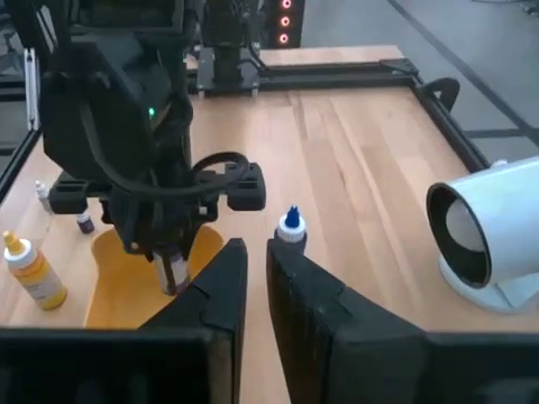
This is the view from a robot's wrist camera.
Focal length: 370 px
Report the distance the blue bottle at 291,231 lies ahead of the fingertips along the gripper's heading.
Close to 23.8 centimetres.
Robot: what's my move to the yellow-capped bottle at 29,265 in my own frame, on all axes?
20.3 centimetres left, 13.6 centimetres down and 22.6 centimetres forward from the fingertips.
After a 30 centimetres push forward along its pointing axis, is the end effector still shy of the big white cylinder? True or false?
False.
If you want to line up with the big white cylinder, is it a left or a right move?
I'd say right.
Should the jaws be shifted right to match up with the blue bottle at 291,231? True or false?
True.
